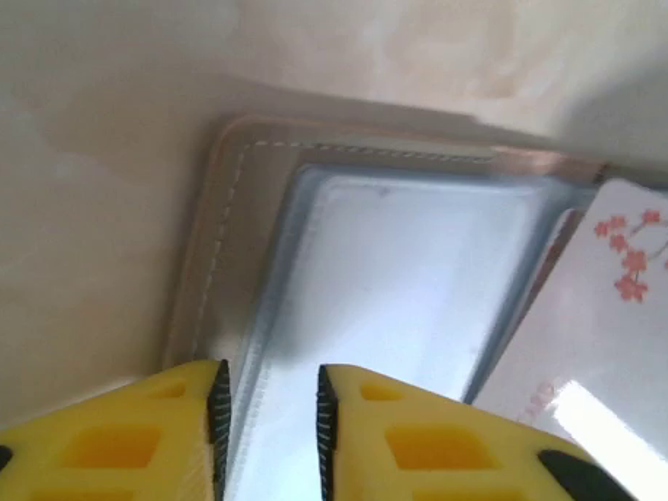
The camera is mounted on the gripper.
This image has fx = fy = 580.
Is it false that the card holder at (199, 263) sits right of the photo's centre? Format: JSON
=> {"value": "yes"}
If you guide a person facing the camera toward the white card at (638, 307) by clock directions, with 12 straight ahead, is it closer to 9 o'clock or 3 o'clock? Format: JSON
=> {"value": "9 o'clock"}
